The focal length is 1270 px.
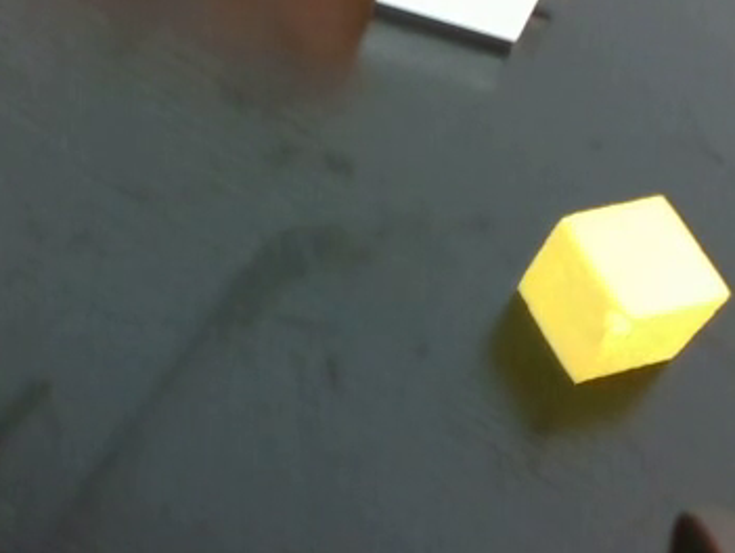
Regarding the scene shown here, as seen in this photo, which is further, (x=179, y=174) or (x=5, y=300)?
(x=179, y=174)

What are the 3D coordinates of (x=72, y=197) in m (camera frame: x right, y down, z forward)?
(-0.086, -0.023, 0.365)

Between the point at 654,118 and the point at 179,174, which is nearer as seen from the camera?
the point at 179,174

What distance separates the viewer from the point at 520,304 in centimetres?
39.0

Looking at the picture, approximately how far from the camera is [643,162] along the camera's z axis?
0.445 metres

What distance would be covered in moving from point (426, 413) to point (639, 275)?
7.0cm

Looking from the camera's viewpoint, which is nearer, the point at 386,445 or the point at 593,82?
the point at 386,445

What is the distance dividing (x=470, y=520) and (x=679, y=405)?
8.3cm

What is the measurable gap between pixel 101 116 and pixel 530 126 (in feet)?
0.482

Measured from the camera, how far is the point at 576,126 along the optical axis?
0.446 metres

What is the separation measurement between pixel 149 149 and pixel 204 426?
96 millimetres

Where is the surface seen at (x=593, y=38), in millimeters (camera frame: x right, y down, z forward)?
(83, -88, 477)

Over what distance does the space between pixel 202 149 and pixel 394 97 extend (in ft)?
0.245

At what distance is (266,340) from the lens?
35.6 cm

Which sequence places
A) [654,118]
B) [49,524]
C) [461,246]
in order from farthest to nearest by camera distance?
[654,118]
[461,246]
[49,524]

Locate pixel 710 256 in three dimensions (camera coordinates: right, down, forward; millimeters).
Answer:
(111, -7, 427)

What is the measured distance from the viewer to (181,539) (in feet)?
1.029

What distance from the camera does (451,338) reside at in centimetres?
37.6

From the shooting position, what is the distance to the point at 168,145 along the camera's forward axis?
0.388m

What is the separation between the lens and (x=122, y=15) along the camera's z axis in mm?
414

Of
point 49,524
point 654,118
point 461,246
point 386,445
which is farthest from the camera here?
point 654,118

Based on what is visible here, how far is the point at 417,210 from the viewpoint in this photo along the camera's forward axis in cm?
40.1

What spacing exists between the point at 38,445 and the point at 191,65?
0.148 m
